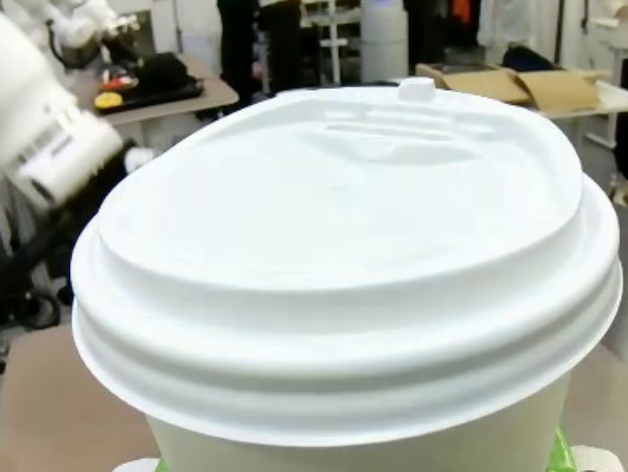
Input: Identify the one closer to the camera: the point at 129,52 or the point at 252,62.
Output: point at 129,52
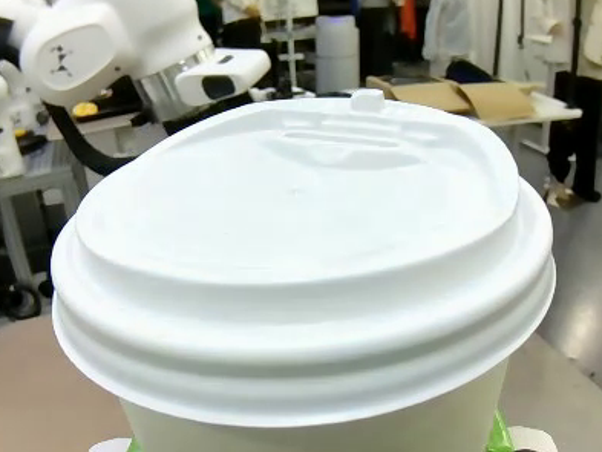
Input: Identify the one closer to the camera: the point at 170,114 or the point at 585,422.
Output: point at 170,114
